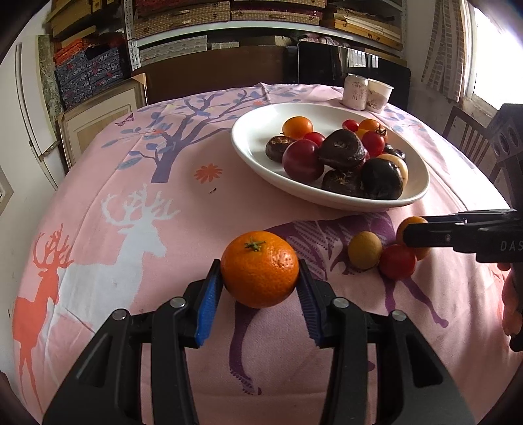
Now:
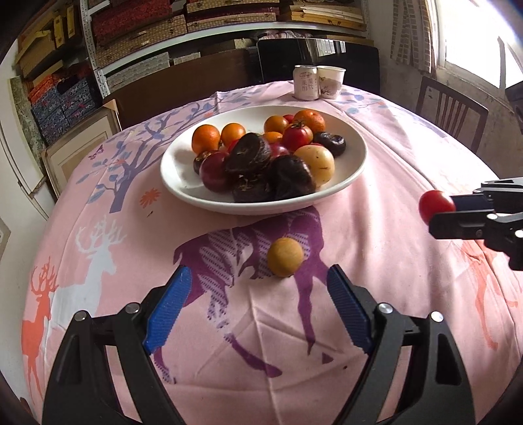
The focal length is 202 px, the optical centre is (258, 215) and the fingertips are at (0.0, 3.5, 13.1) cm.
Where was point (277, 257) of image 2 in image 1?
[370, 255]
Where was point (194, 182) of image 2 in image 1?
[271, 166]
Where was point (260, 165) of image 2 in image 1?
[357, 163]
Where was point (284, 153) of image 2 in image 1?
[367, 156]
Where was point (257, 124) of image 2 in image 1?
[322, 122]
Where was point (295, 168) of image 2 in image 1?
[393, 173]
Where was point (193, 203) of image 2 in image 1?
[282, 187]
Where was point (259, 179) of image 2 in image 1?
[352, 176]
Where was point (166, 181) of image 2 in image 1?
[248, 157]
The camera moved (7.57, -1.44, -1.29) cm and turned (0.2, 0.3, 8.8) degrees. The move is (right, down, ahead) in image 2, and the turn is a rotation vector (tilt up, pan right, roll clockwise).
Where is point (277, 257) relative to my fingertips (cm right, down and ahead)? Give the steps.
Match in image 1: (370, 255)
Lens distortion: too large to triangulate
Depth by eye ≈ 14.1 cm
Right of the camera = (x - centre x) × depth / focal length = (277 - 258) × 14.1 / 202 = 1.3 cm
Down from the camera = (y - centre y) × depth / focal length = (257 - 215) × 14.1 / 202 = 2.9 cm
From the fingertips = (right, down, depth) - fingertips = (1.3, 2.9, 14.1) - (0.0, 3.5, 13.1) = (1.3, -0.6, 1.0) cm
If I closed now, would that point be between the fingertips? maybe
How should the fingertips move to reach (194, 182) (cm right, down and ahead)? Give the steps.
Match in image 1: (271, 166)
Lens distortion: small
With the camera's turn undone = (271, 166) rotated by (-0.2, -0.3, -8.8) degrees = (262, 165)
Disparity in x = 262 - 194 = 68 px
Pixels from centre = 262 - 258 = 4 px
Depth = (focal length × move right - pixels from centre × move ahead) / disparity = (202 × 7.57 - 4 × (-1.29)) / 68 = (1529.14 - (-5.16)) / 68 = 1534.3 / 68 = 22.6 cm
Right of the camera ≈ -7.5 cm
Down from the camera ≈ -3.8 cm
From the fingertips = (right, down, depth) - fingertips = (-7.5, -3.8, 22.6) - (0.0, 3.5, 13.1) = (-7.5, -7.3, 9.5) cm
If I closed now, would that point be between the fingertips? no
